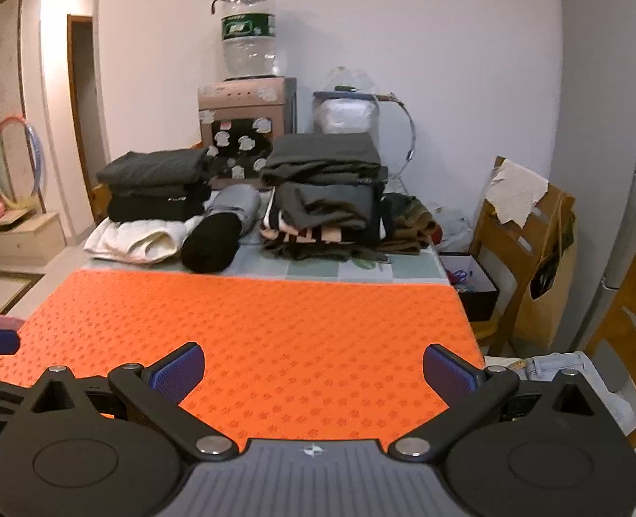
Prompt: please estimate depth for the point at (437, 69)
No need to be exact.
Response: 102 centimetres

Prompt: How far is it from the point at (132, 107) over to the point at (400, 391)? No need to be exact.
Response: 138 centimetres

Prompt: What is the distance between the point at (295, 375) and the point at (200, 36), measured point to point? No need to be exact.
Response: 120 centimetres

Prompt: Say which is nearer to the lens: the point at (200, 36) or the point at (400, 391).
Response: the point at (400, 391)

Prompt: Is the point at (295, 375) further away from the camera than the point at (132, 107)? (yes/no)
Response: no

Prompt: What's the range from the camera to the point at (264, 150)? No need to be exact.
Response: 98 centimetres

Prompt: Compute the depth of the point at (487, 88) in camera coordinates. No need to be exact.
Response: 103 centimetres

